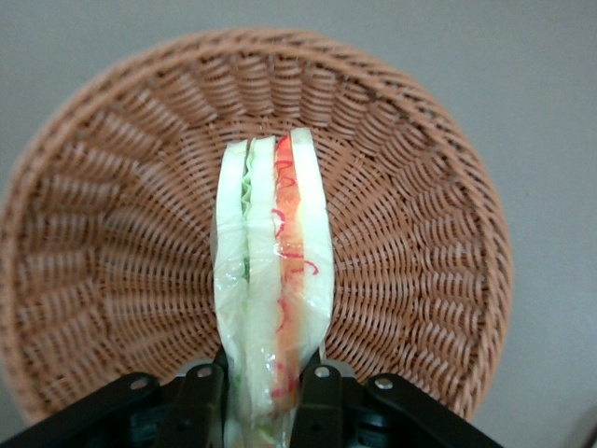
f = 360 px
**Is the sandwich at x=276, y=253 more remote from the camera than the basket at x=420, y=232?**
no

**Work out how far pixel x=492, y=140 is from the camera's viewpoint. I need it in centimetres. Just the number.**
26.3

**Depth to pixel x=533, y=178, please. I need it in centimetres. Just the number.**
26.8

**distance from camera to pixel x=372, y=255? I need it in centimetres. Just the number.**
24.4

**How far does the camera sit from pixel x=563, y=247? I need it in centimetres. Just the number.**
27.5

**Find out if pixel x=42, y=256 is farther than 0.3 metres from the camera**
no

